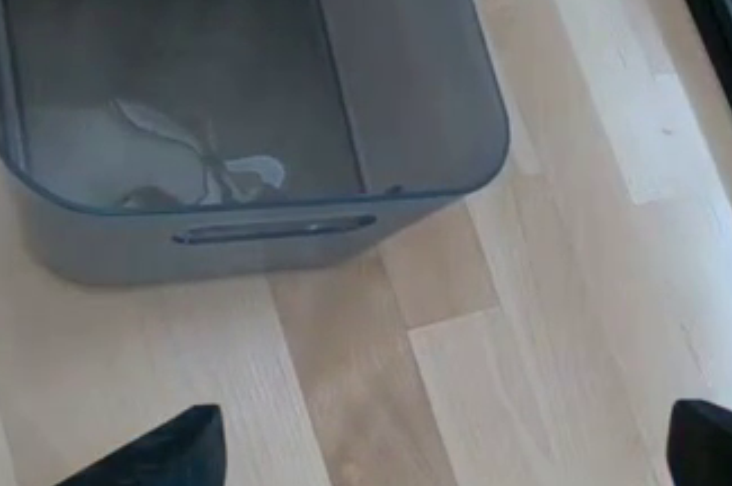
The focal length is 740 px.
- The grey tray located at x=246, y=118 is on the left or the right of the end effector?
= left
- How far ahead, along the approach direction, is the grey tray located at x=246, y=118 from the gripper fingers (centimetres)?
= 18.8
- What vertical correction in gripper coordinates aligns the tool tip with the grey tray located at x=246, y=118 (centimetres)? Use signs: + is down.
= -3.1
